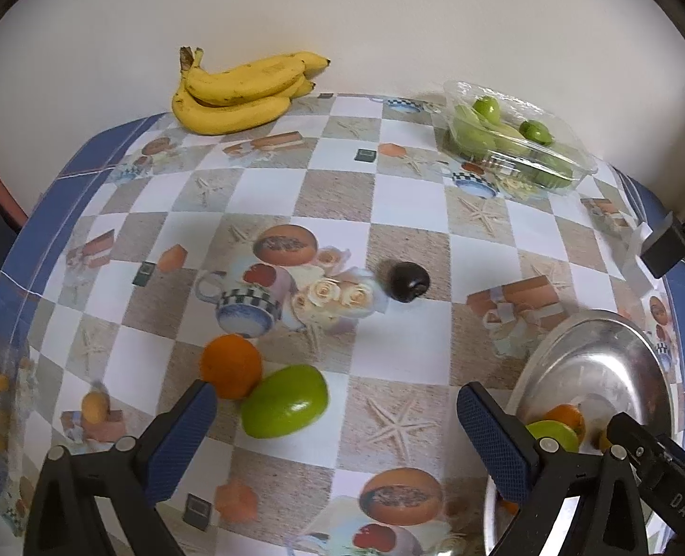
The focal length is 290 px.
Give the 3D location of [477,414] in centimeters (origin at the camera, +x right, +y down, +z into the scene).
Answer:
(4.8, 4.7, 8.6)

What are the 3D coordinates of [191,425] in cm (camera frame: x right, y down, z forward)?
(-5.0, 4.8, 7.8)

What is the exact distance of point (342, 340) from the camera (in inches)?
7.44

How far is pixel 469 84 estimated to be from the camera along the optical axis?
291 millimetres

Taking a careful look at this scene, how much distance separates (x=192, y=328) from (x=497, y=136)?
332 millimetres

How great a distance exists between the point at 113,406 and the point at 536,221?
41.6 centimetres

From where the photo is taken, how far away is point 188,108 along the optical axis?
0.980 feet

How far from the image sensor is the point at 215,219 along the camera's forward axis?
0.24 m

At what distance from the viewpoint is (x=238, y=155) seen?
0.29 meters

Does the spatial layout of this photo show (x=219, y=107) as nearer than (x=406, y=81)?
Yes

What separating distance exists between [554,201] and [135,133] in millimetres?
635

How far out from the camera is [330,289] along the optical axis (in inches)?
8.15

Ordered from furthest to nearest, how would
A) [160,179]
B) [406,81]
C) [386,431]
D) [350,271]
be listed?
[406,81] > [160,179] > [350,271] > [386,431]

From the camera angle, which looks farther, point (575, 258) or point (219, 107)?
point (219, 107)

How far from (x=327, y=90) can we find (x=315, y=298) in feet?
1.11

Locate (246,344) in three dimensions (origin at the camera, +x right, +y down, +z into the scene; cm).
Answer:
(-5.7, 3.9, 16.2)

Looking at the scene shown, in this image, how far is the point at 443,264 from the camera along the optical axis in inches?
8.50

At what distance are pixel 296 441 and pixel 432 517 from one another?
0.334 ft

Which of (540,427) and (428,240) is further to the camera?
(428,240)

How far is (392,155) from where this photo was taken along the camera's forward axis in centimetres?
28.2

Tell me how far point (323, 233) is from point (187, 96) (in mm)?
295

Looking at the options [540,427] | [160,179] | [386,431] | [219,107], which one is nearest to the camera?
[540,427]

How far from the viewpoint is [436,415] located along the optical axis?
162 millimetres
